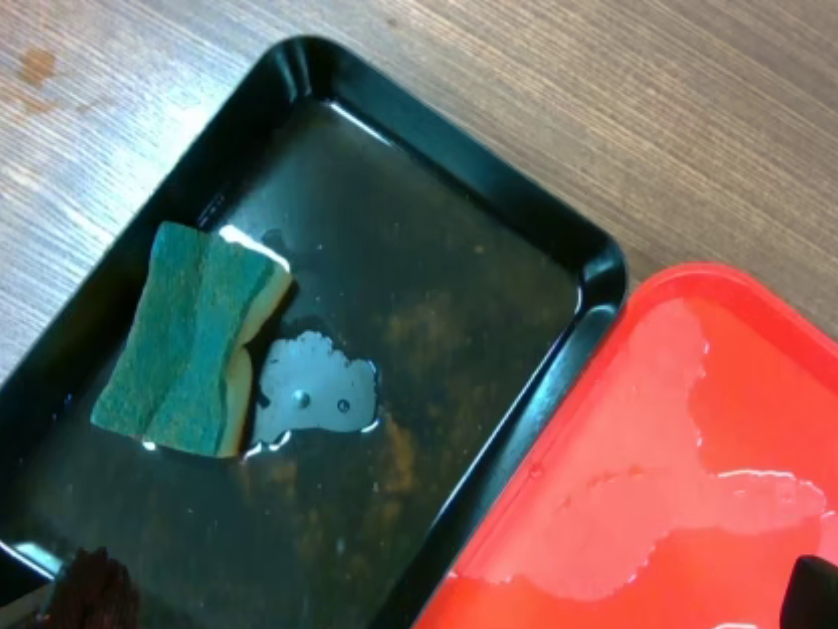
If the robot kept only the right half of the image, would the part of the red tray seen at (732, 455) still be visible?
Yes
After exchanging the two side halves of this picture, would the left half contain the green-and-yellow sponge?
No
